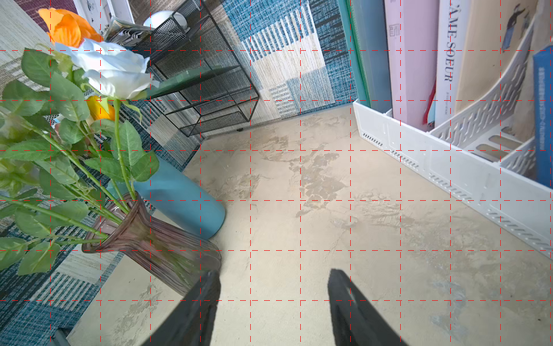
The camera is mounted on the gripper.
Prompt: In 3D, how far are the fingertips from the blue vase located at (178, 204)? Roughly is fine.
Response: About 38 centimeters straight-line.

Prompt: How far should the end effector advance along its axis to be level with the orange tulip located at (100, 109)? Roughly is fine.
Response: That'd be 25 centimeters.

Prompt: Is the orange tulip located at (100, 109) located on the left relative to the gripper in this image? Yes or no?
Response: Yes

